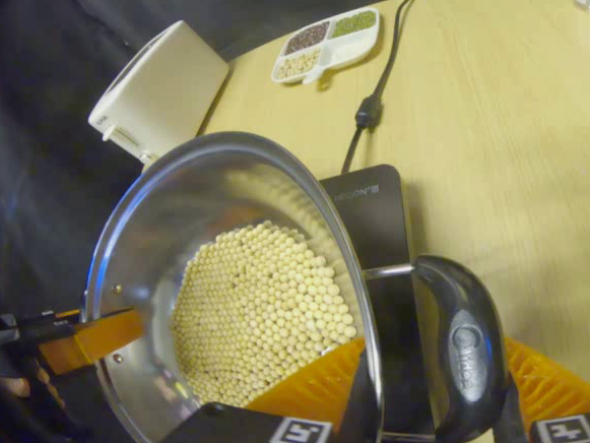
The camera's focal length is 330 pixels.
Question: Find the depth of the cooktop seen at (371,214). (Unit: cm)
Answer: 20.9 cm

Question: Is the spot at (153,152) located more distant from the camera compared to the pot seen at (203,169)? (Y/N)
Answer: Y

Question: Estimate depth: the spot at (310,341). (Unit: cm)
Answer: 19.0 cm

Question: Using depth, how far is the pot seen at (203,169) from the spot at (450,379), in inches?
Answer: 7.8 in

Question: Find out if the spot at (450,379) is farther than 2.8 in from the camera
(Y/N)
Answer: Y

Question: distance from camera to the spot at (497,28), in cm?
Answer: 26.7 cm

